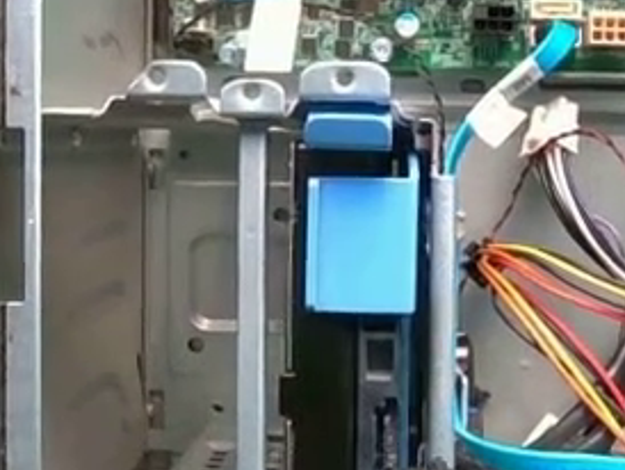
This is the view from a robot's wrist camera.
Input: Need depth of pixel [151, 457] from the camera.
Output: 31.7 cm.
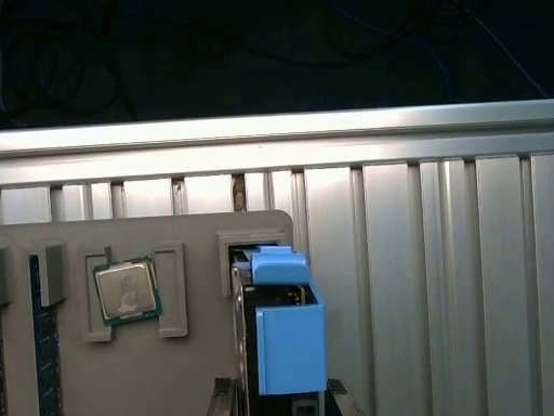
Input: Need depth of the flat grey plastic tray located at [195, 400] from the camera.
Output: 27.0 cm.
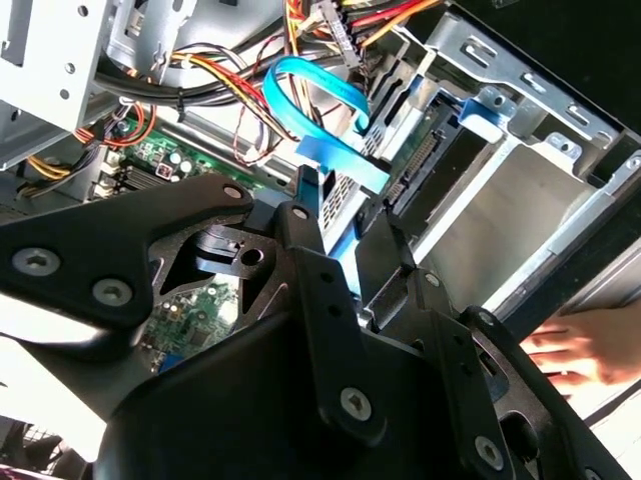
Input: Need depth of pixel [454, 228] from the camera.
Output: 28.7 cm.
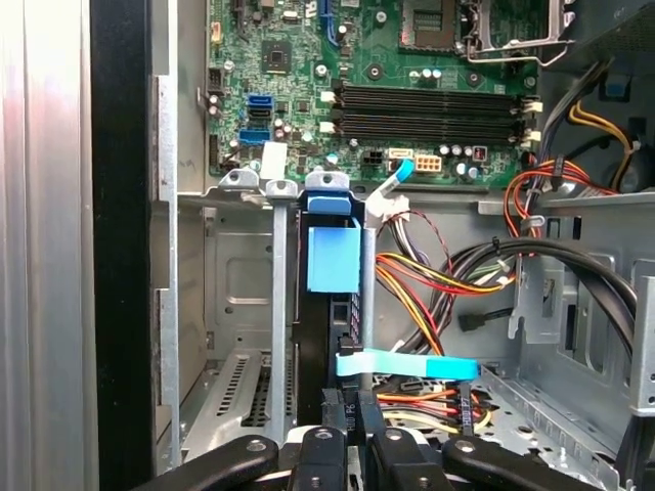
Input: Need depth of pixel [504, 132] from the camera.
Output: 30.4 cm.
